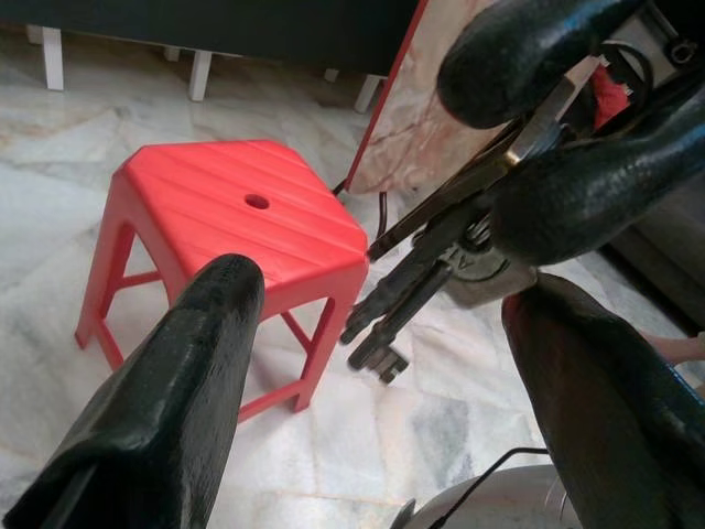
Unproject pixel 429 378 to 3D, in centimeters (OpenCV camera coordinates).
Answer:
(17.0, 27.4, 110.1)

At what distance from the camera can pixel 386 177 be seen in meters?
1.112

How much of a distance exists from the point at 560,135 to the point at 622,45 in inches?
0.75

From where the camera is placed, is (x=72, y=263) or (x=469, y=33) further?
(x=72, y=263)

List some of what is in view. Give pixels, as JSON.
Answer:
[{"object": "keys", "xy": [424, 281]}]

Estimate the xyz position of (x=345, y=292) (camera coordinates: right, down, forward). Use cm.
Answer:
(-2.0, 3.7, 64.4)

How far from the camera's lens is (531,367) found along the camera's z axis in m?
0.089

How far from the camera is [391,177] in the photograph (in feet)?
3.707

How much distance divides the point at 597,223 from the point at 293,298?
496mm

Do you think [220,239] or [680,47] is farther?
[220,239]

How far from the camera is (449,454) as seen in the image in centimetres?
97.6

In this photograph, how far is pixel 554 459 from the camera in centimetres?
8.1

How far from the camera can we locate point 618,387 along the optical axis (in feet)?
0.211

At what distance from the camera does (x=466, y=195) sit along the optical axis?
0.279ft

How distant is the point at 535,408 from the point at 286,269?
466 millimetres

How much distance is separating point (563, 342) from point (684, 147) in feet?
0.117

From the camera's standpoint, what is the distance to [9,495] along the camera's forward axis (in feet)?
2.113

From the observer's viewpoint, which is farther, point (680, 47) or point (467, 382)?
point (467, 382)
